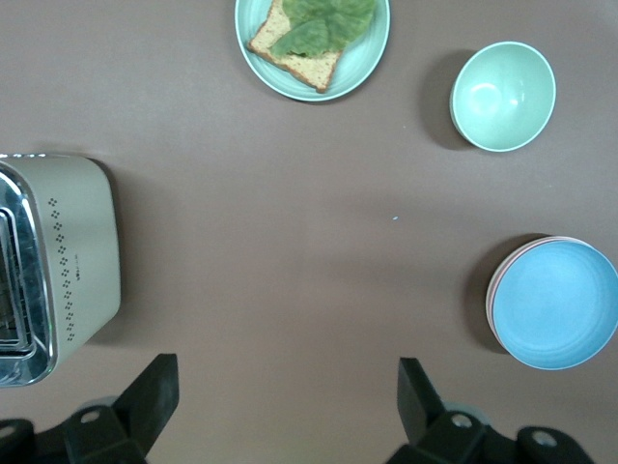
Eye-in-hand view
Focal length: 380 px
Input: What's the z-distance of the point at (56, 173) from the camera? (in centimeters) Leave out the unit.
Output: 42.3
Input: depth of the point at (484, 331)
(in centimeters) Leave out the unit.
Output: 60.4
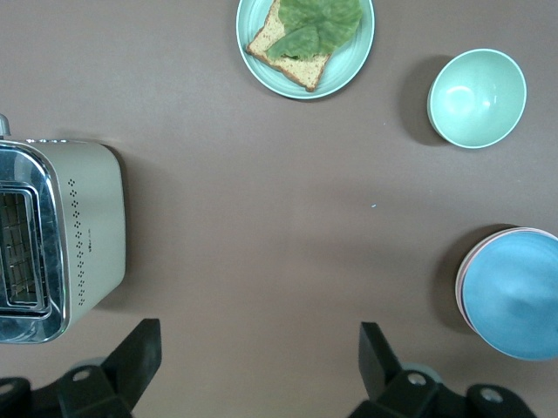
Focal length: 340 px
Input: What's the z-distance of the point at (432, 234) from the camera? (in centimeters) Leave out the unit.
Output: 56.5
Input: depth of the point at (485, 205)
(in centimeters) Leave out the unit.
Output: 55.4
